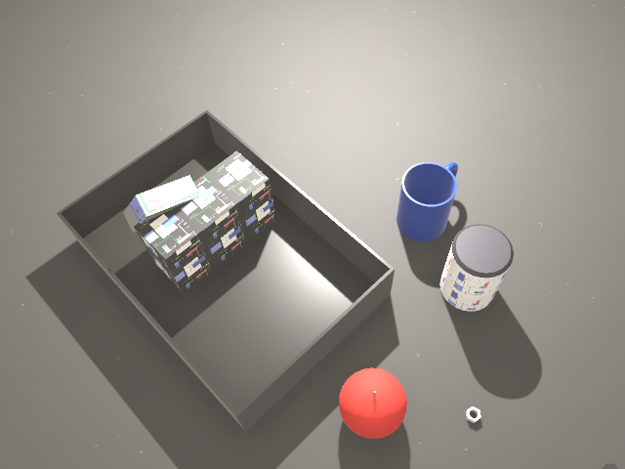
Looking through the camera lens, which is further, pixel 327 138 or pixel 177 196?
pixel 327 138

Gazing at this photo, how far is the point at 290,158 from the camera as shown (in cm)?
92.8

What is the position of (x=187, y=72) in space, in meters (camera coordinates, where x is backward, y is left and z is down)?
(-1.034, 0.218, -0.283)

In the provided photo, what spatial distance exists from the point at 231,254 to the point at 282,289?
0.302ft

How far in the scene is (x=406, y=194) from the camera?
77.4 centimetres

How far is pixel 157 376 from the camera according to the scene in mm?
758

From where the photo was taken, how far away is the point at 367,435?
26.23 inches

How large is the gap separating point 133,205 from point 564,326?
0.58 m

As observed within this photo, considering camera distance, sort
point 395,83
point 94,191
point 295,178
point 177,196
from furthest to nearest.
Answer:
point 395,83
point 295,178
point 94,191
point 177,196

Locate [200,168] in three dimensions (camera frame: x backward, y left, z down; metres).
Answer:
(-0.922, 0.174, -0.103)

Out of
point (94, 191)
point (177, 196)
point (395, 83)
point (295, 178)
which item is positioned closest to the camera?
point (177, 196)

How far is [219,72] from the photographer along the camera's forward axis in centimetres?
103.1

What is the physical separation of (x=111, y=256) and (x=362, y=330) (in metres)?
0.37

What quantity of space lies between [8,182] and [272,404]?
21.79 inches

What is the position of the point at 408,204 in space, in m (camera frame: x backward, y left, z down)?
(-0.783, -0.129, -0.040)

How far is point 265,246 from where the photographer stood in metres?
0.84

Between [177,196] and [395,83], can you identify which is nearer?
[177,196]

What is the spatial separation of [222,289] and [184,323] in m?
0.07

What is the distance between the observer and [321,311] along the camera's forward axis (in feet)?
2.59

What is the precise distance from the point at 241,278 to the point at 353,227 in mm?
178

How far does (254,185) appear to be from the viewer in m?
0.77

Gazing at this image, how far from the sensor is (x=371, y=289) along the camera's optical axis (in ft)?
2.38

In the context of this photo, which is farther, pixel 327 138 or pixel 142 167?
pixel 327 138
